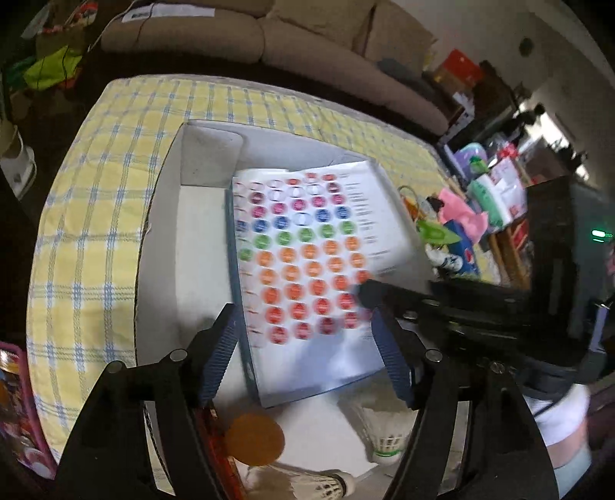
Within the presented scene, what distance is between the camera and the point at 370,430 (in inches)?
5.58

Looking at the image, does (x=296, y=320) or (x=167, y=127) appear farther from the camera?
(x=167, y=127)

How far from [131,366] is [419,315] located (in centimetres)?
18.6

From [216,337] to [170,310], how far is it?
7.0cm

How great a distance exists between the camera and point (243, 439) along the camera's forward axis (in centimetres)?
10.1

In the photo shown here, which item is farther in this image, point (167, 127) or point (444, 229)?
point (444, 229)

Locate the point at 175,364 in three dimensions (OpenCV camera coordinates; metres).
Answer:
(-0.045, 0.040, 0.065)

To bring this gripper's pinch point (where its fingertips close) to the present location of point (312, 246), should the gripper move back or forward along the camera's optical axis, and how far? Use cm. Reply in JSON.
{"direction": "forward", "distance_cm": 3.5}

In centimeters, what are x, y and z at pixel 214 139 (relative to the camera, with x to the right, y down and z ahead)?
(-6.7, -8.0, 15.1)

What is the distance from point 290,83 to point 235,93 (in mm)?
588

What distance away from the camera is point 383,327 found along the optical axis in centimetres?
9.6

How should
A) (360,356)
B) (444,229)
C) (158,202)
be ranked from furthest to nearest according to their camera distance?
(444,229) > (360,356) > (158,202)

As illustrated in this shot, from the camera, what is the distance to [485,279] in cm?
41.0

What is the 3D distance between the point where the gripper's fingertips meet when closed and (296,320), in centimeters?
2.0

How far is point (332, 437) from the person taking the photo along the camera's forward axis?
0.148m

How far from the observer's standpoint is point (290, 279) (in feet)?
0.507

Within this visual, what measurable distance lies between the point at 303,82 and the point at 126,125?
0.766 metres

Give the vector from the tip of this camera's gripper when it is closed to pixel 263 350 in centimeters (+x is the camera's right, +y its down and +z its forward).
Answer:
(-2.7, 2.9, 0.5)

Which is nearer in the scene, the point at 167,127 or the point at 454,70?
the point at 167,127

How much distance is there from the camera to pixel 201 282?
0.163 m

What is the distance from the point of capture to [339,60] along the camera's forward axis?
29.29 inches

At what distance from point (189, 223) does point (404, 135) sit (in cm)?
56.9

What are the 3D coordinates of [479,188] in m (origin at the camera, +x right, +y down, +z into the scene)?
(0.439, -0.151, 0.469)

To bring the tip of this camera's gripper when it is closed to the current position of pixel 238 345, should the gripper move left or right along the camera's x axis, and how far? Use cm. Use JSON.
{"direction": "left", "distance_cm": 4.9}

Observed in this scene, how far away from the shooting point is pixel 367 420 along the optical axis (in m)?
0.144

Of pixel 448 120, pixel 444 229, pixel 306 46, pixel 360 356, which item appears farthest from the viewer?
pixel 448 120

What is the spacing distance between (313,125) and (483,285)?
0.315 m
